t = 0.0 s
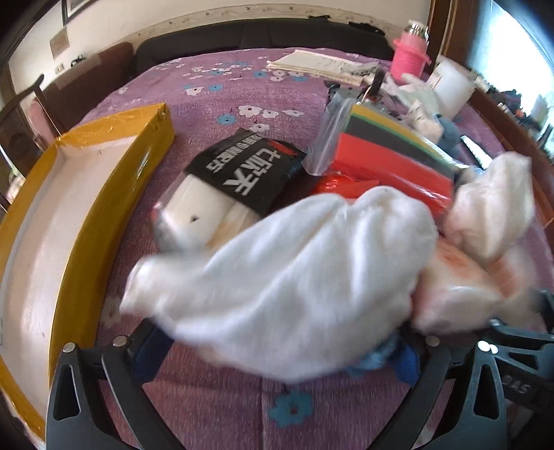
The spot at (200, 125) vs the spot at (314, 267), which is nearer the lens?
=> The spot at (314, 267)
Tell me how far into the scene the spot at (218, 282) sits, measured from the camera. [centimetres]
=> 6.4 cm
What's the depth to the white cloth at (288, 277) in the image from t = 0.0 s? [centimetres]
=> 6.1 cm
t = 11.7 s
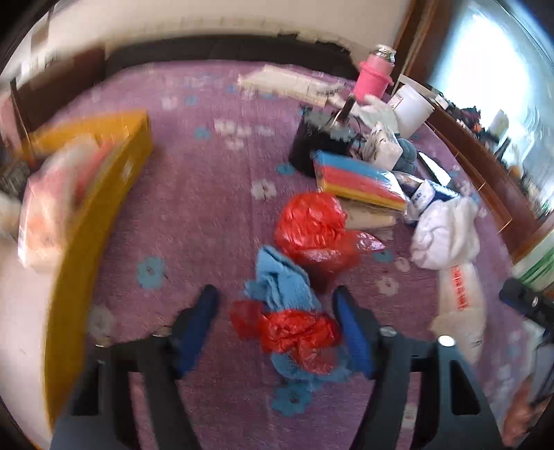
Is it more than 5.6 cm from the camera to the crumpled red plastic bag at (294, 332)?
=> Yes
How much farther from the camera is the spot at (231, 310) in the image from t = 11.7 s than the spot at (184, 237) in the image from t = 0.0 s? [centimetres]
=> 2.7 cm
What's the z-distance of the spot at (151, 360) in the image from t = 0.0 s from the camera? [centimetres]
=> 6.7 cm
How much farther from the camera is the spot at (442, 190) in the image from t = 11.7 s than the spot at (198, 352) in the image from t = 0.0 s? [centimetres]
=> 6.5 cm
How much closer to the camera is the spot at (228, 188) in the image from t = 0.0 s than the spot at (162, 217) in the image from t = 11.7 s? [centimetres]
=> 4.7 cm
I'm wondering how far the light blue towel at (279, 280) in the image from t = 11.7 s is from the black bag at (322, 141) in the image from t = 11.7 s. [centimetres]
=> 13.3 cm
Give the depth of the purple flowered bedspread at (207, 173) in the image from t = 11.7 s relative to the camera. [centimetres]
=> 18.3 cm
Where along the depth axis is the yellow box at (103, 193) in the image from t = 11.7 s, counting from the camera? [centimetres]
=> 10.8 cm
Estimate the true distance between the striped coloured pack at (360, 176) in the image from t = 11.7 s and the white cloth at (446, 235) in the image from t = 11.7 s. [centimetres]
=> 9.0 cm
